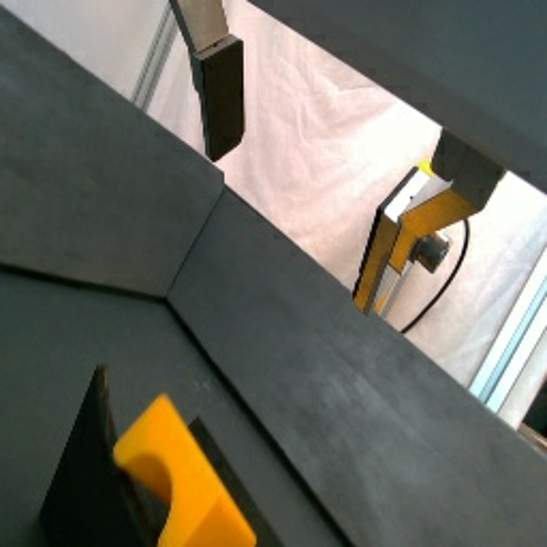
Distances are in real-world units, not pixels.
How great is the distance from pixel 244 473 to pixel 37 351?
0.19 metres

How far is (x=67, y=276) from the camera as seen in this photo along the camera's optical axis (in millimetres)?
360

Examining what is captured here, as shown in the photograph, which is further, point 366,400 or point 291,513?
point 366,400

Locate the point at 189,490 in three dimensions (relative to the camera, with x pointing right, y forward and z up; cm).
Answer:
(-3.2, 13.8, -6.7)

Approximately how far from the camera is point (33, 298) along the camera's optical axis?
316mm

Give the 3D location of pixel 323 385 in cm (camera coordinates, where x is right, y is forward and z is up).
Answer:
(6.7, 39.5, -9.7)

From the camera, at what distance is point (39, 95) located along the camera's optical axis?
14.24 inches

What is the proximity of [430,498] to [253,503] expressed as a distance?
0.667 ft

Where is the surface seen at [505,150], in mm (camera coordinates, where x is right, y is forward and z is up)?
(45, 62, 18)

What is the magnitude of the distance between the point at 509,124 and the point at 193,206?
0.52m

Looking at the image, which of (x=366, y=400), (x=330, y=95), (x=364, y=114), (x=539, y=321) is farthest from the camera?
(x=330, y=95)

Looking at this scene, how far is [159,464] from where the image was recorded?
14.9cm

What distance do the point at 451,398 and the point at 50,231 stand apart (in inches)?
18.42

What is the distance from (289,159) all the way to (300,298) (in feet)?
1.09

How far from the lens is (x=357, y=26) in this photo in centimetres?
7.4

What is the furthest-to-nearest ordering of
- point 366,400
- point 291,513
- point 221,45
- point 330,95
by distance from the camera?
point 330,95
point 366,400
point 291,513
point 221,45

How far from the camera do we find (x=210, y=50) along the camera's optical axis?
0.448ft

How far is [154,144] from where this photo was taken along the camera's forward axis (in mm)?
495

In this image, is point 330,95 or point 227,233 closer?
point 227,233

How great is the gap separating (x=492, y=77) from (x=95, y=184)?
42.7cm

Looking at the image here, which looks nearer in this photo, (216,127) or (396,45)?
(396,45)

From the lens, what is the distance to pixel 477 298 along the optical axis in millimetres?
483

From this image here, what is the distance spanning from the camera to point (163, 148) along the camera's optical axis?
20.07 inches
